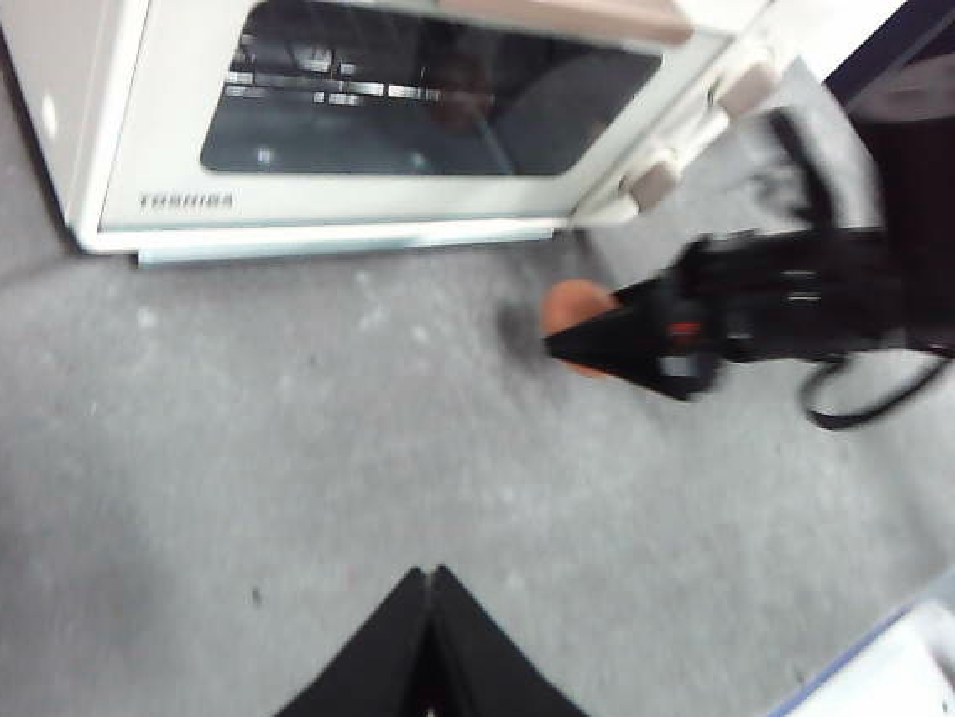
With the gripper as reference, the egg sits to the right.
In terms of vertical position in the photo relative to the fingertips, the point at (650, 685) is further down.
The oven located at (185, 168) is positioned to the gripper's left.
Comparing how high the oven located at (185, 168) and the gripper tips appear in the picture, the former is higher.
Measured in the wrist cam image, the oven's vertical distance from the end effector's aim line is 5.2 centimetres up.
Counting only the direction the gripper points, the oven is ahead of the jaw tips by 21.9 centimetres.
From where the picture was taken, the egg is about 45.0 centimetres away.
